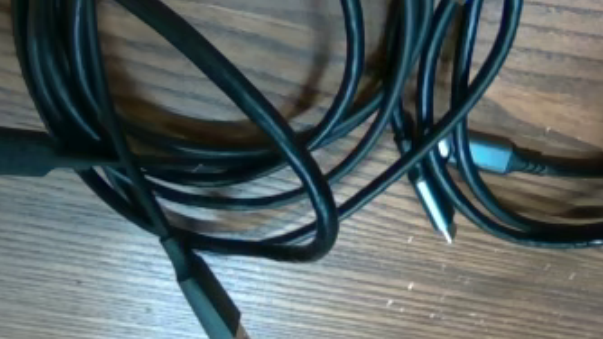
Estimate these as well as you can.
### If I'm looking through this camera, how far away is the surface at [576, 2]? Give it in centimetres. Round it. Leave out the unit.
18

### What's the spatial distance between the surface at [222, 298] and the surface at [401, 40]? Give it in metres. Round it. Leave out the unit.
0.09

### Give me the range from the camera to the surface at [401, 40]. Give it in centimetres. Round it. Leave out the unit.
17

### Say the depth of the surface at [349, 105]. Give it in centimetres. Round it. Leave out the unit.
18

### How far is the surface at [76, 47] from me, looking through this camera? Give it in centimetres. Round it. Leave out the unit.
15

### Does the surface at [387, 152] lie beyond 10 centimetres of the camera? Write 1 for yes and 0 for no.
1

